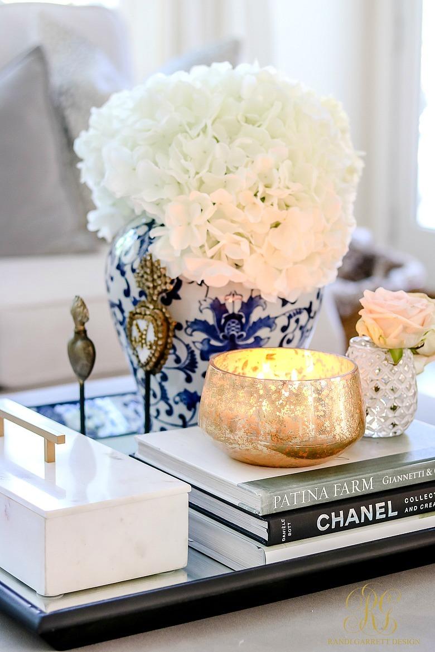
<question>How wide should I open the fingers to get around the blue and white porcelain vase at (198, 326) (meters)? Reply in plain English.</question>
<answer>The blue and white porcelain vase at (198, 326): about 0.22 m.</answer>
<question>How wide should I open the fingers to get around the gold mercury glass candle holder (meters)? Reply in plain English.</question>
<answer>The gold mercury glass candle holder: about 0.15 m.</answer>
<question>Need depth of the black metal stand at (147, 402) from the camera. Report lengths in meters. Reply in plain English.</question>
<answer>Somewhere near 1.48 m.</answer>
